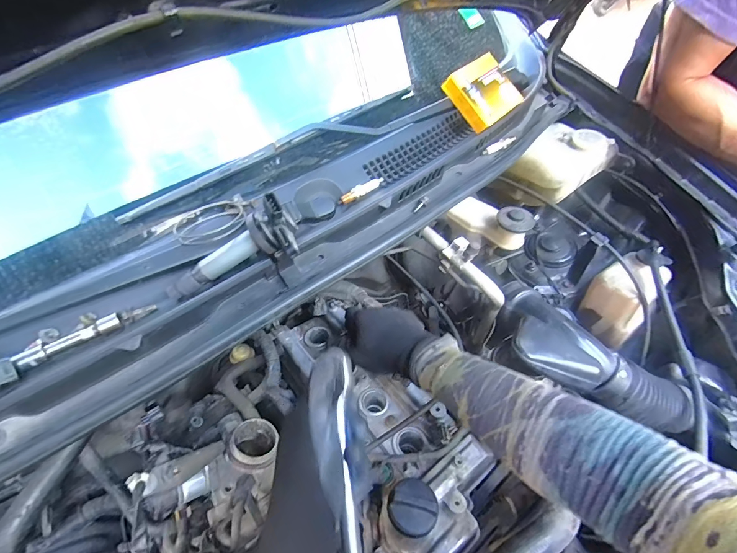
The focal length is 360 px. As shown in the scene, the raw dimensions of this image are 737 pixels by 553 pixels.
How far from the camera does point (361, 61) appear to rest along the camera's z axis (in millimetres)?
1705

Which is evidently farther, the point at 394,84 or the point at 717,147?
the point at 394,84

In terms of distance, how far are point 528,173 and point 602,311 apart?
0.282 meters

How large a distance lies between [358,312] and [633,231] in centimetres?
58.7

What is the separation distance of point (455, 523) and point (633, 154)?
0.675 meters

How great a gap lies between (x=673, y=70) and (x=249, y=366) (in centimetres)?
80.7

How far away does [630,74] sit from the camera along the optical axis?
0.741 metres

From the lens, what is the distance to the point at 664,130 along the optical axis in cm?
61.6

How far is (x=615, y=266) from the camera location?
60.0cm

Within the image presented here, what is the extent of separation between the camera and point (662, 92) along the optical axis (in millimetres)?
588

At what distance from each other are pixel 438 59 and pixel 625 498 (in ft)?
2.100

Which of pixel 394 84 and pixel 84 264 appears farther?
pixel 394 84

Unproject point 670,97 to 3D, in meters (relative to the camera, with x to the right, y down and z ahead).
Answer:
(0.485, -0.288, 0.580)

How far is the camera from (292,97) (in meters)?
2.531

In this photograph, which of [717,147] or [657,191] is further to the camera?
[657,191]

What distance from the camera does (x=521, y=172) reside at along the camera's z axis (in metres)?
0.670

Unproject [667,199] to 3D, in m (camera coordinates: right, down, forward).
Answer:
(0.522, -0.134, 0.629)

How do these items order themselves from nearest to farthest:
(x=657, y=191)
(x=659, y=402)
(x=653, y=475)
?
(x=653, y=475)
(x=659, y=402)
(x=657, y=191)

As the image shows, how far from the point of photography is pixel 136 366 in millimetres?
341

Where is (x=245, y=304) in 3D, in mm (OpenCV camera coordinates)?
(-130, 30, 380)

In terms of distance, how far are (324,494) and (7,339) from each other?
0.331m

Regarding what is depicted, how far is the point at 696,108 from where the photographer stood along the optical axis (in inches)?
21.68

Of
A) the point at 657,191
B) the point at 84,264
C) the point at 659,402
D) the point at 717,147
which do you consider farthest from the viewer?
the point at 657,191
